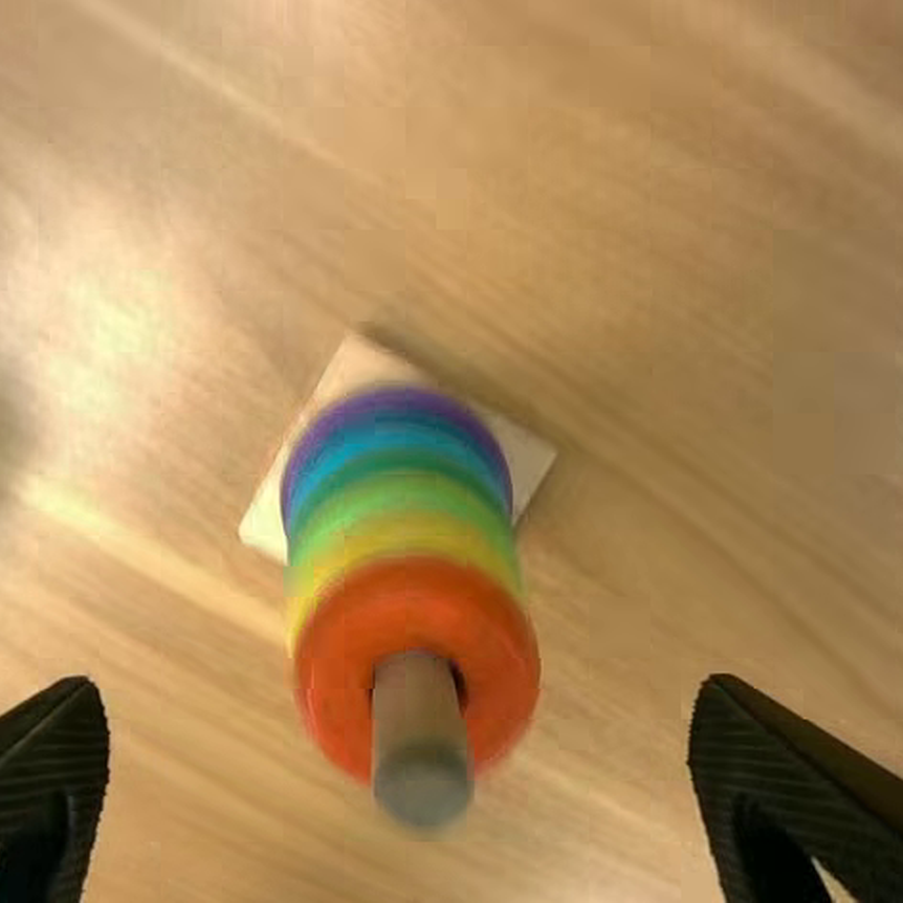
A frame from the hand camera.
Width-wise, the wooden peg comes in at thirteen millimetres.
